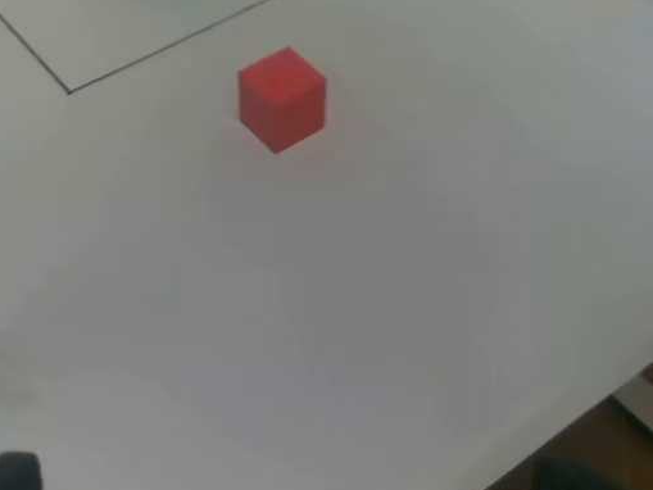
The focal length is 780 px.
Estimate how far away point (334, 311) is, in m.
0.41
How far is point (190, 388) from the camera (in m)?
0.39
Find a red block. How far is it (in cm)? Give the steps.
Location: (281, 87)
Opposite edges: (243, 120), (323, 77)
Size in pixels = √((323 − 243)² + (120 − 77)²) = 91 px
Actual size ≈ 5.8 cm
Distance from the camera = focal length × actual size ÷ size in pixels = 780 × 5.8 ÷ 91 = 49.7 cm
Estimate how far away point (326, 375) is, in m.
0.39
